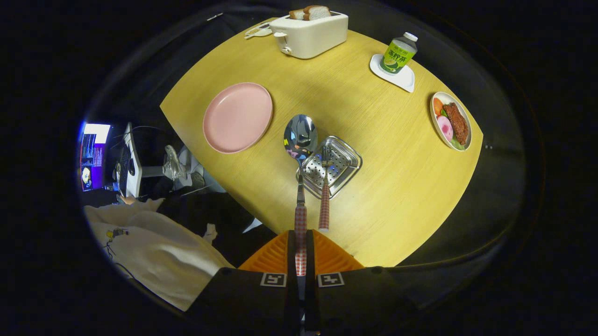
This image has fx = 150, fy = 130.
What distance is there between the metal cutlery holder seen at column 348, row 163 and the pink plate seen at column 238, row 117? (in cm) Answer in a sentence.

The segment joining the metal cutlery holder seen at column 348, row 163 and the pink plate seen at column 238, row 117 has a length of 29.4 centimetres.

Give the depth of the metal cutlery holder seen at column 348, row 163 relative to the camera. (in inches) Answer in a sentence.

The estimated depth of the metal cutlery holder seen at column 348, row 163 from the camera is 12.4 inches.

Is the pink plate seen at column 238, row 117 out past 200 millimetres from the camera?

Yes

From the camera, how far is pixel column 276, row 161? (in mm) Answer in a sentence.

From where the picture was taken, pixel column 276, row 161 is about 335 millimetres away.

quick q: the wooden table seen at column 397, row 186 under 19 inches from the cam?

Yes

